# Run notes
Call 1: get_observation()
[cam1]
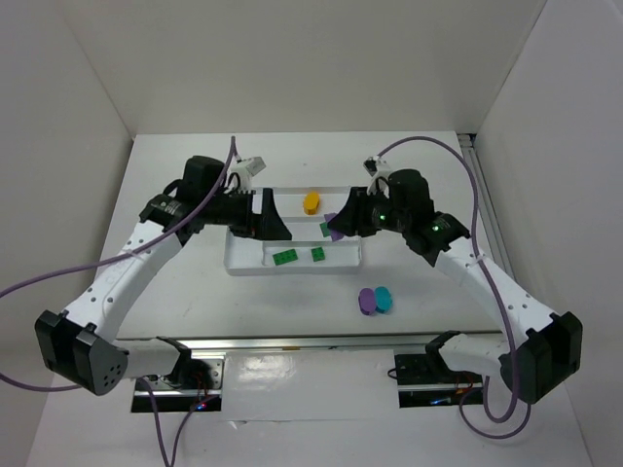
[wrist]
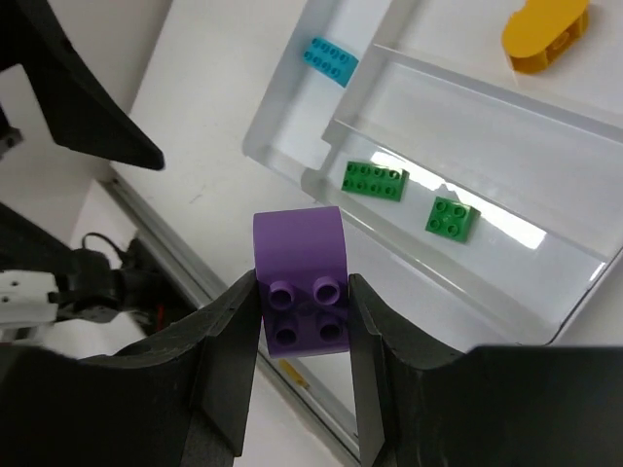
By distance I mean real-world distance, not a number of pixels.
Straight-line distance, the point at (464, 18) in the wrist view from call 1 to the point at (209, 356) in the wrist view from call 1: 385 millimetres.
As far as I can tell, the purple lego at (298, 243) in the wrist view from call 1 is 132 millimetres from the camera.
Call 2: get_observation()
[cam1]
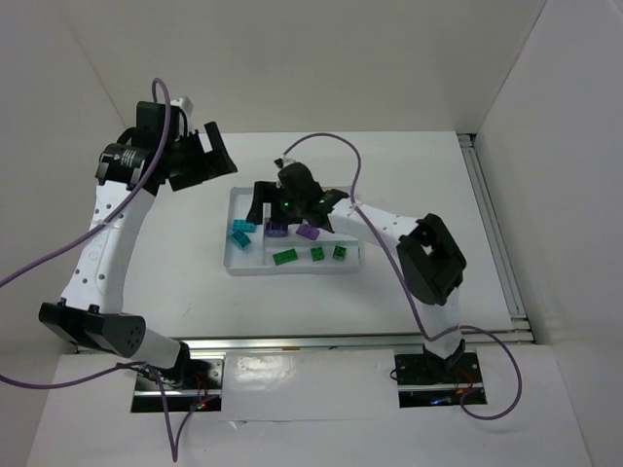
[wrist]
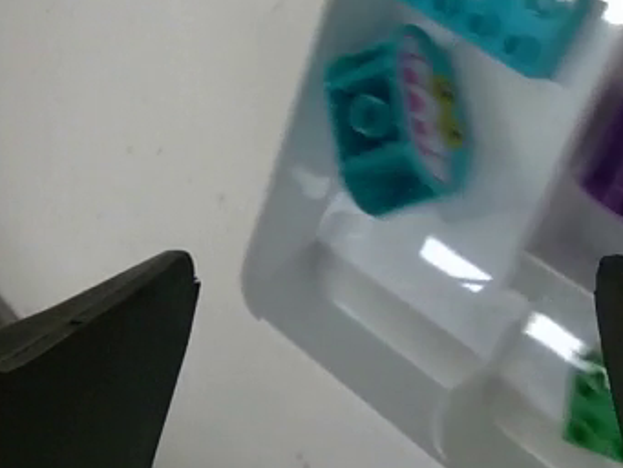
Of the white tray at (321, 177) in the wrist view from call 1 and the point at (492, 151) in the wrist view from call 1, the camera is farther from the white tray at (321, 177) in the wrist view from call 1.
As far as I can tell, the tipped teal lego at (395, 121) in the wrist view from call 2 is 237 millimetres from the camera.
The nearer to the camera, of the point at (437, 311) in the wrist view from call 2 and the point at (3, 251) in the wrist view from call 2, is the point at (437, 311) in the wrist view from call 2.
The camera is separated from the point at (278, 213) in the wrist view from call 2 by 293 millimetres.
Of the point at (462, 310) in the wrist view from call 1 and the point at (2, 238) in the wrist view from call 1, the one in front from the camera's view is the point at (2, 238) in the wrist view from call 1.
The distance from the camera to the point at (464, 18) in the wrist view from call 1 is 350 millimetres.
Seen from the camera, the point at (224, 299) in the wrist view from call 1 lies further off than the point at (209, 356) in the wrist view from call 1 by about 34 millimetres.
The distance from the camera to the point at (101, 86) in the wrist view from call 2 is 420 millimetres.
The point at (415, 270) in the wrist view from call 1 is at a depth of 359 millimetres.
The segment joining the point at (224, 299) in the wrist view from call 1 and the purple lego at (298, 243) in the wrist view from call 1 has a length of 34 millimetres.
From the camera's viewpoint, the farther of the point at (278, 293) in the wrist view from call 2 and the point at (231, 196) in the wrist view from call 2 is the point at (231, 196) in the wrist view from call 2.
